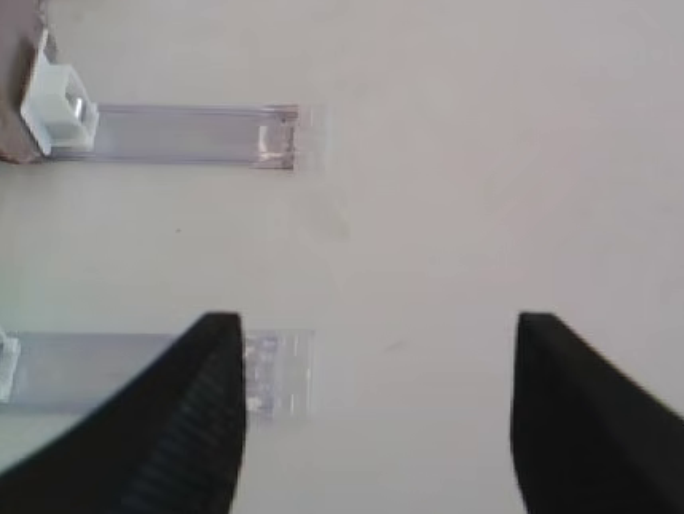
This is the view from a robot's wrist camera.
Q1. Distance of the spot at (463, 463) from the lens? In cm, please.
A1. 32.7cm

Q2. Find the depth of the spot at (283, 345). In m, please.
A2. 0.350m

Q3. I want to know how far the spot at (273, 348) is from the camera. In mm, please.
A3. 349mm

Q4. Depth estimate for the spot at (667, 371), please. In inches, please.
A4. 13.6in

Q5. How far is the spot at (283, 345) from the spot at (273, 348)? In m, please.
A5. 0.004m

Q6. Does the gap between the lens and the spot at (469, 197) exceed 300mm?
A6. yes

